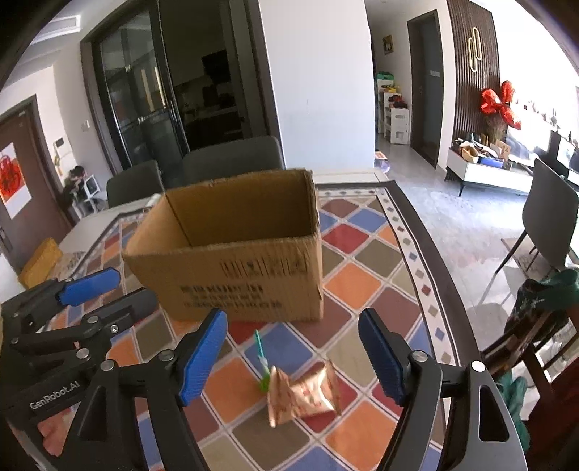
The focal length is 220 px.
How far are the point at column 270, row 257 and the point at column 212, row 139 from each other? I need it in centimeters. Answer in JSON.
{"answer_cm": 358.0}
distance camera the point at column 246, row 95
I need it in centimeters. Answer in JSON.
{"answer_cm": 125.2}
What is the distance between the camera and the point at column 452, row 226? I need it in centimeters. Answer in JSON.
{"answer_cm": 146.9}
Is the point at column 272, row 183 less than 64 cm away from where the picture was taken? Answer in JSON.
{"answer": true}
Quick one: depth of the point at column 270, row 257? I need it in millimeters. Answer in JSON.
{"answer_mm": 197}
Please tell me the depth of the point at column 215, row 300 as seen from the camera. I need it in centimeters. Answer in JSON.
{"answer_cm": 25.2}
